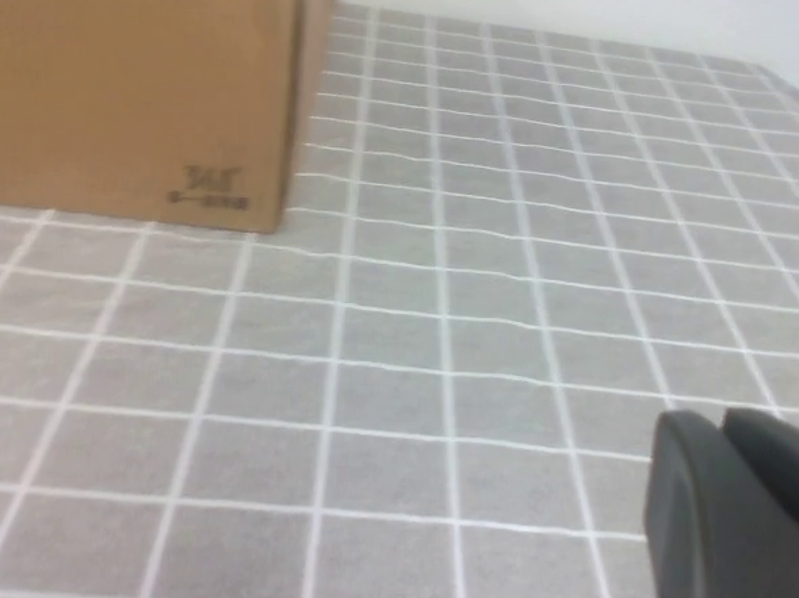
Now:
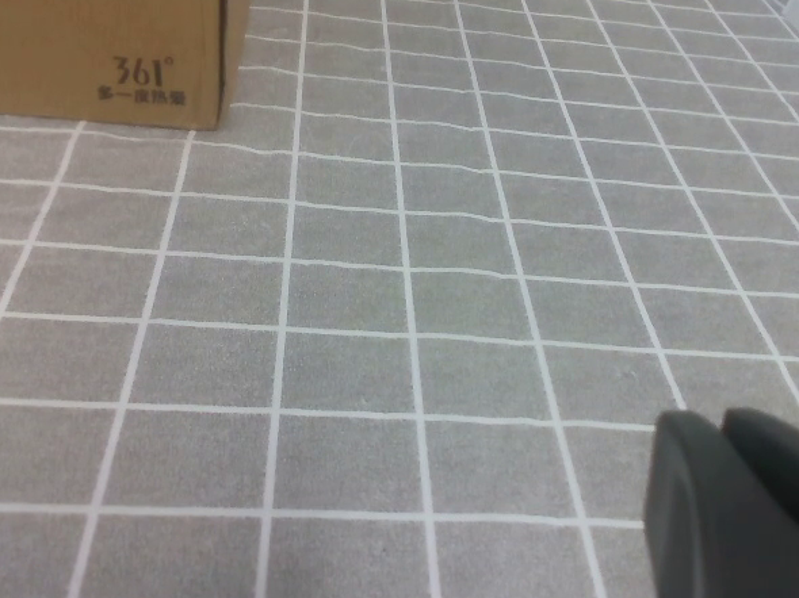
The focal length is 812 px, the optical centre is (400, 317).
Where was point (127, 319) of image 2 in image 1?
[182, 414]
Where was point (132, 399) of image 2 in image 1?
[181, 494]
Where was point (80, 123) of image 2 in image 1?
[150, 224]
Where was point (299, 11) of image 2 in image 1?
[356, 122]
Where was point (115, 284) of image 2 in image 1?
[172, 379]
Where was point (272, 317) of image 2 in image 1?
[318, 417]
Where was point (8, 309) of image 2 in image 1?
[72, 401]
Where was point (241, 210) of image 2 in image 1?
[293, 311]
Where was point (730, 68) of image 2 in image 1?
[769, 186]
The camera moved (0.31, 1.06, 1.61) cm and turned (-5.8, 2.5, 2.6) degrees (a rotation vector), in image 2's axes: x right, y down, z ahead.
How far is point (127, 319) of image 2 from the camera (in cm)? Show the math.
In image 1: (182, 414)
Lens distortion: small
With the camera's turn undone = (182, 414) rotated by (5.8, -2.5, -2.6) degrees = (148, 343)
Shift in y = 343 − 319 = 24 px
Pixels from centre = 343 − 317 = 26 px
Depth = (focal length × move down − pixels from centre × move ahead) / shift = (812 × 1.06 − 26 × 1.61) / 24 = (860.72 − 41.86) / 24 = 818.86 / 24 = 34.1 cm
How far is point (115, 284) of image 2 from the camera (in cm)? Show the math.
In image 1: (172, 379)
Lens distortion: small
With the camera's turn undone = (172, 379) rotated by (5.8, -2.5, -2.6) degrees = (135, 308)
Shift in y = 308 − 284 = 24 px
Pixels from centre = 308 − 317 = -9 px
Depth = (focal length × move down − pixels from centre × move ahead) / shift = (812 × 1.06 − (-9) × 1.61) / 24 = (860.72 − (-14.49)) / 24 = 875.21 / 24 = 36.5 cm
